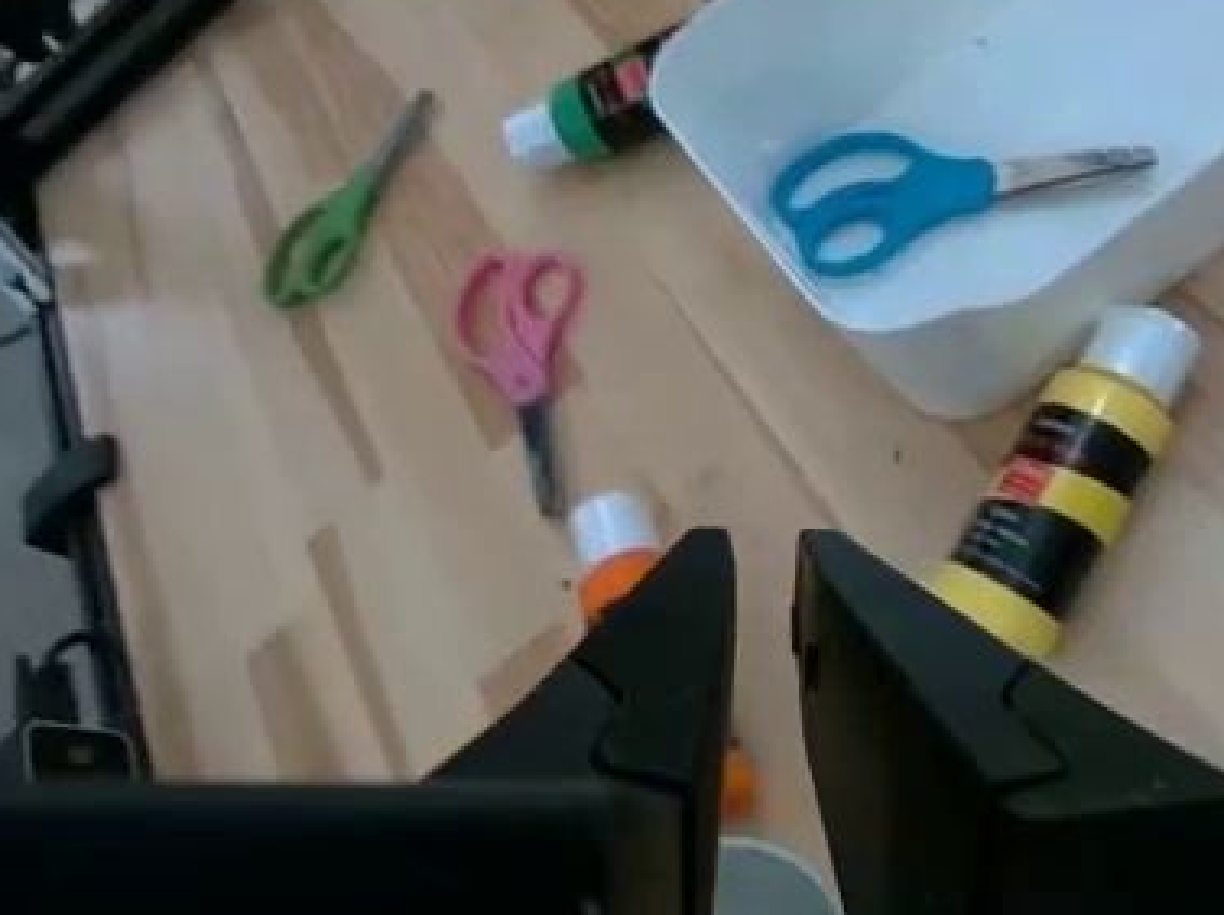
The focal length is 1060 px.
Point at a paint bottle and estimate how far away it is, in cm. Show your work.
Position in the image: (1050, 514)
Edge pixels: (1021, 439), (1129, 504)
Span in the image = √((1129 − 1021)² + (504 − 439)²) = 126 px
Actual span ≈ 3.1 cm
Depth = focal length × actual span / span in the image = 1060 × 3.1 / 126 = 26.1 cm
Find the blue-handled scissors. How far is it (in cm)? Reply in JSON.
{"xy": [943, 189], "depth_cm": 34.6}
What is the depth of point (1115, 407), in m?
0.274
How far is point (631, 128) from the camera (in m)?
0.417
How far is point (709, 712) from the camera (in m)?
0.071
